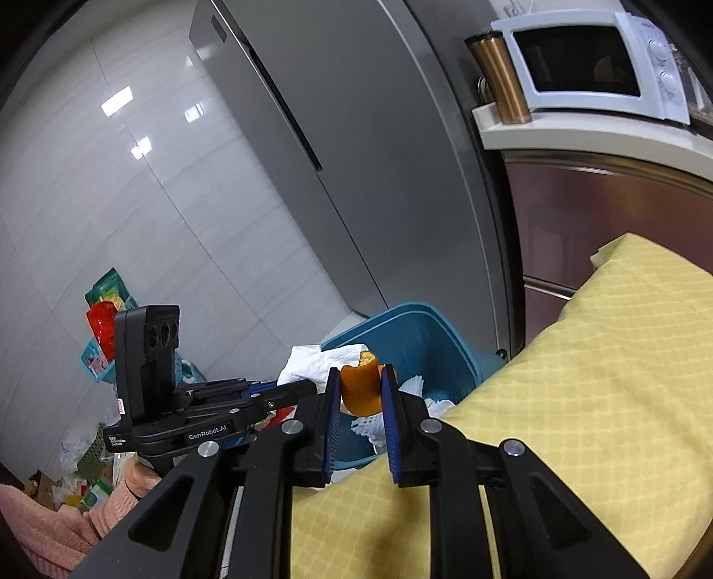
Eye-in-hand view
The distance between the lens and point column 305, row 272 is 1375 mm.
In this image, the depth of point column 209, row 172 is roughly 958 mm.
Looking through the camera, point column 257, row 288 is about 1258 mm away.
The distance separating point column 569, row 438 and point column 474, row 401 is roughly 75 mm.
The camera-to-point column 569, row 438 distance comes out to 116 mm.
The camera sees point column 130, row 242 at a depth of 841 mm.
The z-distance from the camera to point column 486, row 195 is 501 mm.
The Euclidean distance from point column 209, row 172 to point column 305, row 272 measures 700 mm.
